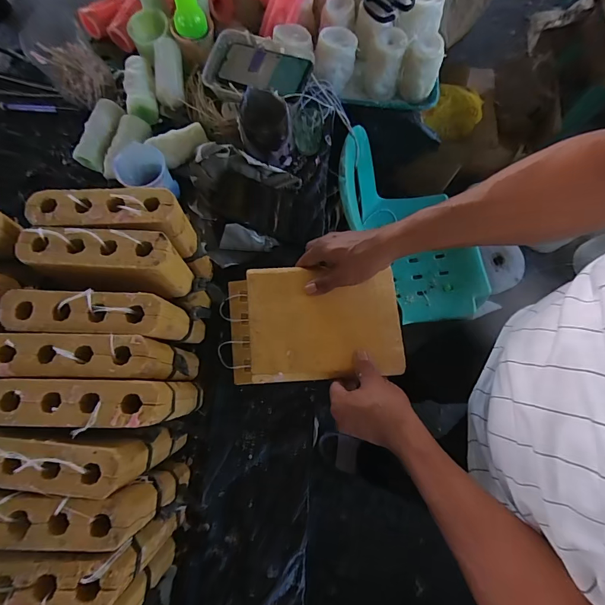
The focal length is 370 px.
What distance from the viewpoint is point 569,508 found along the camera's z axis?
0.834 ft

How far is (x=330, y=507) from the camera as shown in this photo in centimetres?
115.2

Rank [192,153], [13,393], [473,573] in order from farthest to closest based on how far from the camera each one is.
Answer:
1. [192,153]
2. [13,393]
3. [473,573]

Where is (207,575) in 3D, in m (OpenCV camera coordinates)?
(-0.128, 0.369, 0.495)

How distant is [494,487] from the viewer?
44.4cm

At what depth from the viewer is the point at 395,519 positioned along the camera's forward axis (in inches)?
43.64

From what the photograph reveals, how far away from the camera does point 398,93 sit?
707 millimetres

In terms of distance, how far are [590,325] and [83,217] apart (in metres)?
0.48

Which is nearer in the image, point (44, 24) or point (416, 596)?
point (416, 596)

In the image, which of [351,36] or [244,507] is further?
[351,36]

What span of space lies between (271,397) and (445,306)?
60.7cm

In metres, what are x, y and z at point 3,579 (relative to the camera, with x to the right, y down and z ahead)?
(-0.262, 0.243, 0.320)

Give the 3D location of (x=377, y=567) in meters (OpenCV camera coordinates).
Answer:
(0.222, 0.787, 1.084)

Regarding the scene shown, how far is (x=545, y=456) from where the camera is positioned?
0.27 meters

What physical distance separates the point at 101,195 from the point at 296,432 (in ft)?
1.31

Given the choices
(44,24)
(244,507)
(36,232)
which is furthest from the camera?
(44,24)

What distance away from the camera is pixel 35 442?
0.34 m

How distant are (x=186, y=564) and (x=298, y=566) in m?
0.15

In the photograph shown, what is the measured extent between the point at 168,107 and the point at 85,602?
679mm

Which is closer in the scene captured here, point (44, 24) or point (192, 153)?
point (192, 153)

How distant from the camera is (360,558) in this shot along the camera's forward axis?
1.10 metres

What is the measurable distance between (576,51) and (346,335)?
53.45 inches

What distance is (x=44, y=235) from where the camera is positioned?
0.39m
